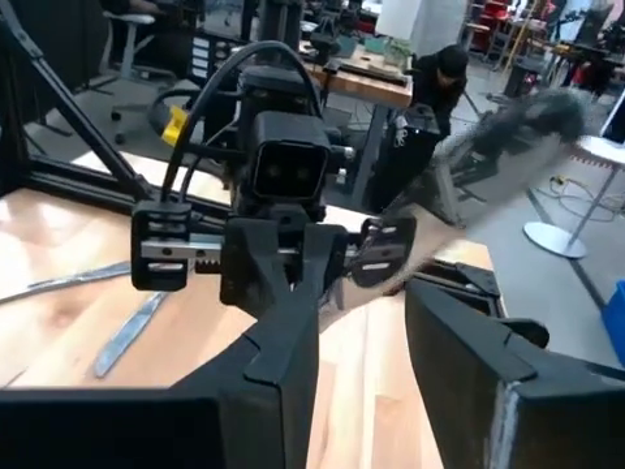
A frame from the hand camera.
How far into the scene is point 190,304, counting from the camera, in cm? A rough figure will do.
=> Roughly 51 centimetres
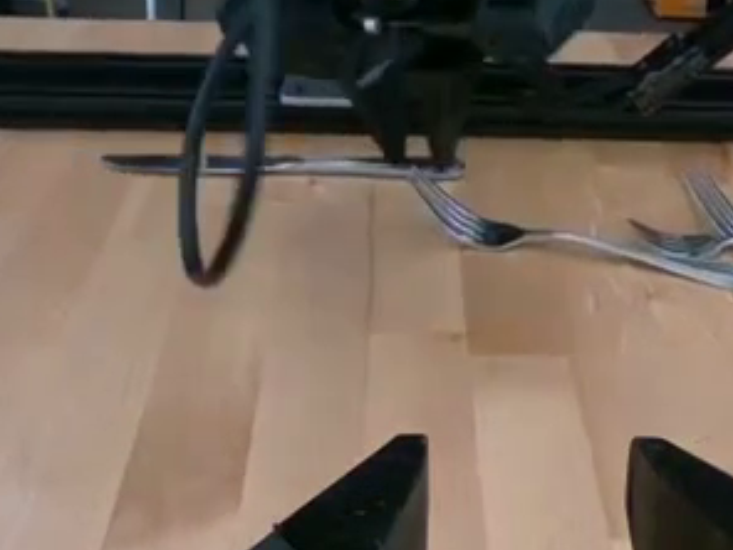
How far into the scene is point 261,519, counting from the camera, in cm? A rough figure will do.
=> Roughly 30 centimetres
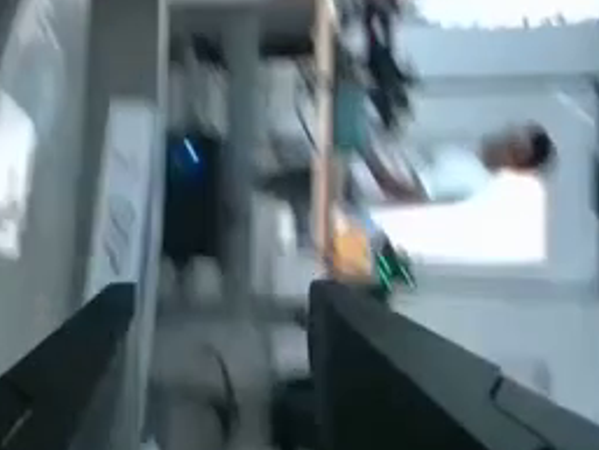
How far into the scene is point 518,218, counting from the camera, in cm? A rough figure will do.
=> Roughly 359 centimetres
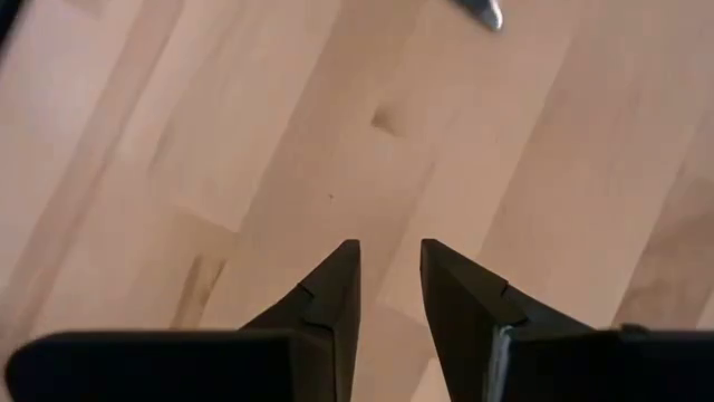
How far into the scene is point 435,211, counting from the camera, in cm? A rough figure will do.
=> Roughly 23 centimetres
